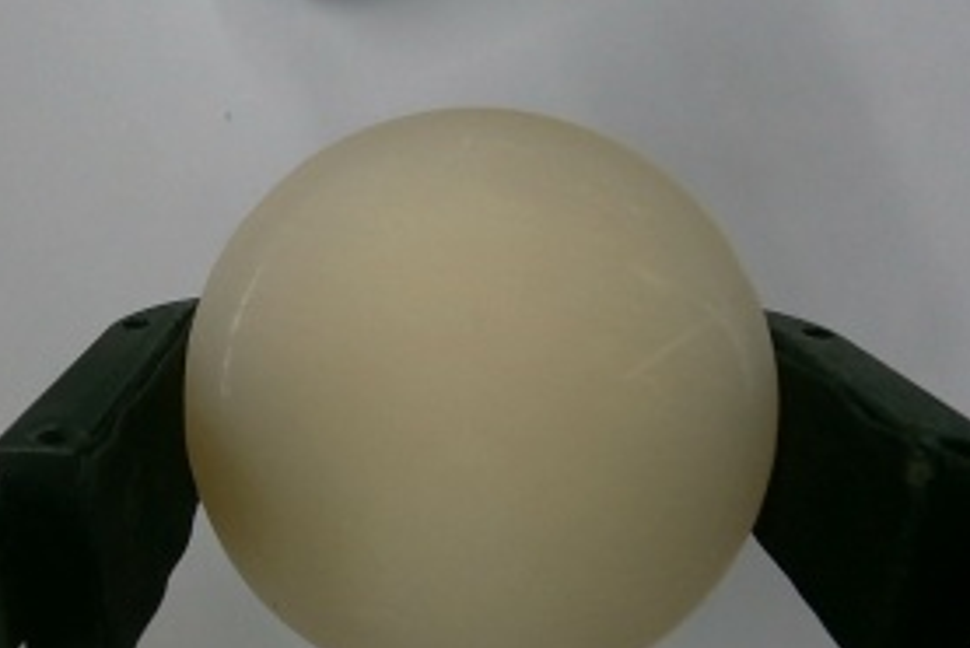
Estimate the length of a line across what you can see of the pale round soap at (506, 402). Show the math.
True size: about 6.2 cm
Opposite edges: (187, 402), (775, 402)
Size in pixels = 775 - 187 = 588 px
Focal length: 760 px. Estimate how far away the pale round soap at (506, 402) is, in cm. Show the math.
Depth = focal length * true size / size in pixels = 760 * 6.2 / 588 = 8.0 cm
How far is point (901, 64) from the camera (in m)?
0.172
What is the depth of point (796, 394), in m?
0.082
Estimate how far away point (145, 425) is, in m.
0.076
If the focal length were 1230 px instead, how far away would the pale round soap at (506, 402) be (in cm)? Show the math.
Depth = focal length * true size / size in pixels = 1230 * 6.2 / 588 = 13.0 cm
